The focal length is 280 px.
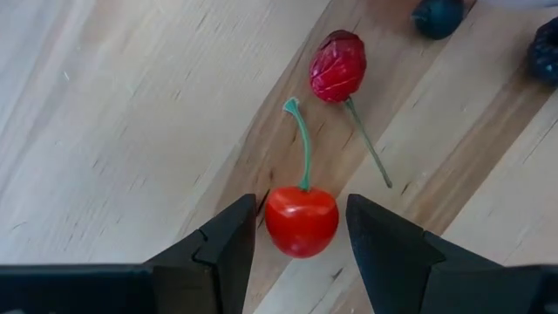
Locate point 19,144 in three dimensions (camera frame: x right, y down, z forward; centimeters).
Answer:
(-10.0, -0.6, 10.7)

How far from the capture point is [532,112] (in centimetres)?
10.6

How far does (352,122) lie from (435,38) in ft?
0.136

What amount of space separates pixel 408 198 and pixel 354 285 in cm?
4.2

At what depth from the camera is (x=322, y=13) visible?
0.101 meters

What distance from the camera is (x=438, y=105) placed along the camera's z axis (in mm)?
105

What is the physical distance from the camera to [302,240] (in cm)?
9.8

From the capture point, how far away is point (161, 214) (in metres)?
0.111

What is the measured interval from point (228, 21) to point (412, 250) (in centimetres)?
9.4

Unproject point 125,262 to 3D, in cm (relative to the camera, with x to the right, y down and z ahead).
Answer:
(-6.3, 4.1, 11.3)

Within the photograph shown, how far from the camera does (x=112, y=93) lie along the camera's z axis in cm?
10.5

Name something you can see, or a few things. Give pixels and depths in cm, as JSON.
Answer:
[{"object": "dark red berry", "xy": [338, 64], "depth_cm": 8.6}, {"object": "red cherry", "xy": [302, 221], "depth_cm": 9.8}]

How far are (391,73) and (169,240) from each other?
0.350 ft

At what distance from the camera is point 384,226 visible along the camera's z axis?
0.255 ft

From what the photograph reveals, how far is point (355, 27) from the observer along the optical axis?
102 mm
